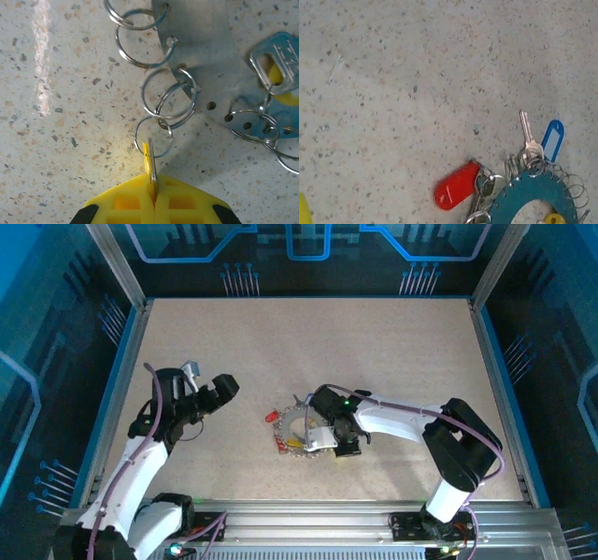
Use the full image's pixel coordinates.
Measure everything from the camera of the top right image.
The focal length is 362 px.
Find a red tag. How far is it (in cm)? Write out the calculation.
Location: (456, 185)
Endpoints: (434, 202), (478, 172)
Size in the image = sqrt((478 - 434)**2 + (202 - 172)**2) = 53 px
Real size ~ 4.2 cm
Distance = focal length * real size / size in the image = 362 * 4.2 / 53 = 28.7 cm
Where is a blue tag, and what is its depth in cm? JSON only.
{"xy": [553, 139], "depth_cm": 35.5}
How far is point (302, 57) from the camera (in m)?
0.212
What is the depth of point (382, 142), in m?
0.238
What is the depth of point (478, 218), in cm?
27.9
